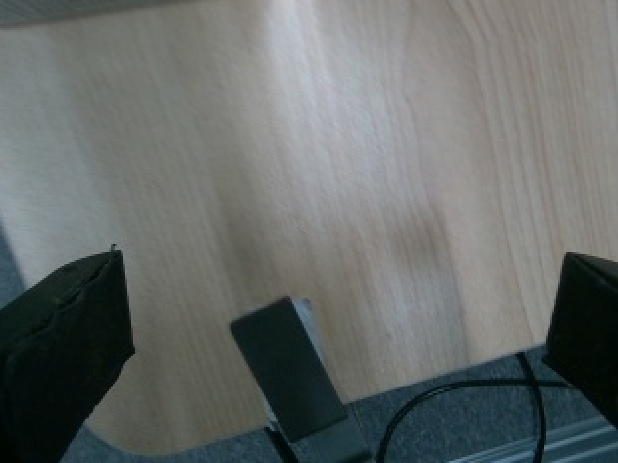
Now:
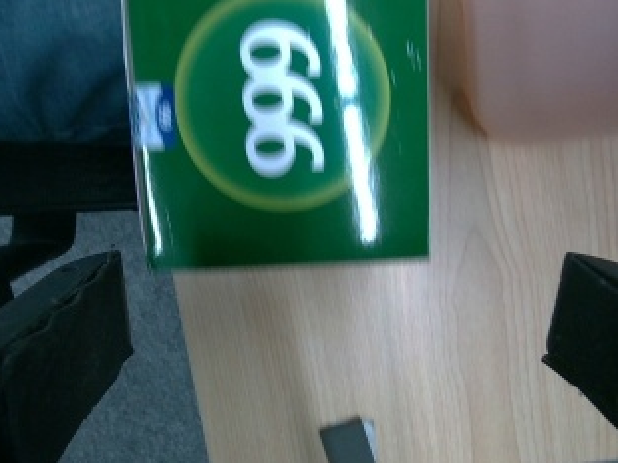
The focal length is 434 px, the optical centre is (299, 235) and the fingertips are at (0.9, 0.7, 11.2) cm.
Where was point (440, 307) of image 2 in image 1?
[386, 103]
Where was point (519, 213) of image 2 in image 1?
out of view
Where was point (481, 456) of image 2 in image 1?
[475, 329]
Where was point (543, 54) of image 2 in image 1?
out of view
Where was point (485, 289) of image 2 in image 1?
[452, 70]
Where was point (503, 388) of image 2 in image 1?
[495, 222]
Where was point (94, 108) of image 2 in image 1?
out of view
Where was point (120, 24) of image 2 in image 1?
out of view
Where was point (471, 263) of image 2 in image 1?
[425, 29]
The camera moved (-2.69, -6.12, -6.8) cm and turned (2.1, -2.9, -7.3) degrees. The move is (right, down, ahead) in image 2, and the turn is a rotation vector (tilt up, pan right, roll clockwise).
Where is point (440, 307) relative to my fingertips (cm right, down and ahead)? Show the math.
In image 1: (386, 103)
Lens distortion: small
With the camera's turn undone = (386, 103) rotated by (-2.1, 2.9, 7.3) degrees = (423, 132)
Parallax in y = 132 - 307 = -175 px
Pixels from centre = 132 - 235 = -103 px
Depth = (focal length · move down - pixels from centre · move ahead) / parallax = (434 · (-6.12) - (-103) · (-6.8)) / (-175) = (-2656.08 - 700.4) / (-175) = -3356.48 / (-175) = 19.2 cm
Right of the camera = (x - centre x) · depth / focal length = (440 - 299) · 19.2 / 434 = 6.2 cm
Down from the camera = (y - centre y) · depth / focal length = (307 - 235) · 19.2 / 434 = 3.2 cm
From the fingertips = (right, down, depth) - fingertips = (6.2, 3.2, 19.2) - (0.9, 0.7, 11.2) = (5.3, 2.5, 8.0) cm
Would closing now pinch that exact spot? no
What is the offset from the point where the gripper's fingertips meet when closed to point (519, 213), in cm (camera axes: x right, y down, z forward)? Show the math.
In image 1: out of view, so can't triangulate
Depth by eye ≈ 18.7 cm
Right of the camera = (x - centre x) · depth / focal length = (519 - 299) · 18.7 / 434 = 9.5 cm
Down from the camera = (y - centre y) · depth / focal length = (213 - 235) · 18.7 / 434 = -0.9 cm
From the fingertips = (right, down, depth) - fingertips = (9.5, -0.9, 18.7) - (0.9, 0.7, 11.2) = (8.6, -1.6, 7.5) cm
Would closing now pinch that exact spot? no
